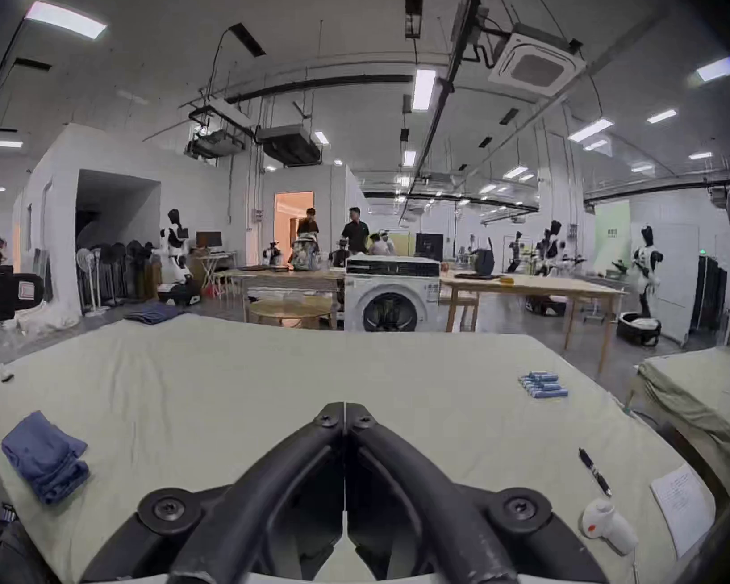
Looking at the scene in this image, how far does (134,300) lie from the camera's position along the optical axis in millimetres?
3501

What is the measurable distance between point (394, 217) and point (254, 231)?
4699 millimetres

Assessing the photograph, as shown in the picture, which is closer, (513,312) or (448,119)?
(513,312)

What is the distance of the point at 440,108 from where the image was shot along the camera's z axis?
393.0 cm

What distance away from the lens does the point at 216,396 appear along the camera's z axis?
1.743 ft

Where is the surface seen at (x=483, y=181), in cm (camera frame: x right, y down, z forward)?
(419.5, -381.7, 780.3)

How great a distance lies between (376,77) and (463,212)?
5.707 meters

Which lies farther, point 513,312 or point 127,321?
point 513,312

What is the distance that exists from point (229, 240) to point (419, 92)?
551.3 centimetres

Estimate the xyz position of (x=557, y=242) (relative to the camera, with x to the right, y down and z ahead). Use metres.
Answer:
(3.159, -0.796, 3.347)

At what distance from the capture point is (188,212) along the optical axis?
4643mm

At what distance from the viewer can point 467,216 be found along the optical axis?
7881 millimetres

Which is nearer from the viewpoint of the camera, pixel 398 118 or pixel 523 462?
pixel 523 462

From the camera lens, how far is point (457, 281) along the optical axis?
5.059ft

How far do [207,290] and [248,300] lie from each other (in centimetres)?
299.5

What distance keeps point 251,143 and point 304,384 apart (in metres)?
7.031

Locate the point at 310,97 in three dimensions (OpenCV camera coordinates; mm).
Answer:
(-1404, -5482, 5652)

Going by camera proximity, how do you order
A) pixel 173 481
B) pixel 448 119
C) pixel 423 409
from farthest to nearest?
pixel 448 119
pixel 423 409
pixel 173 481

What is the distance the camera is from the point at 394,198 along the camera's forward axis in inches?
331.68

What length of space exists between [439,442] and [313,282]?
4.613 ft

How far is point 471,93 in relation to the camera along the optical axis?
5111 mm

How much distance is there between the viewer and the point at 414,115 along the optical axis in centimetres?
671.6

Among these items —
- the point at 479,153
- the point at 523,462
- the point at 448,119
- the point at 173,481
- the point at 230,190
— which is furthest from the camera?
the point at 479,153
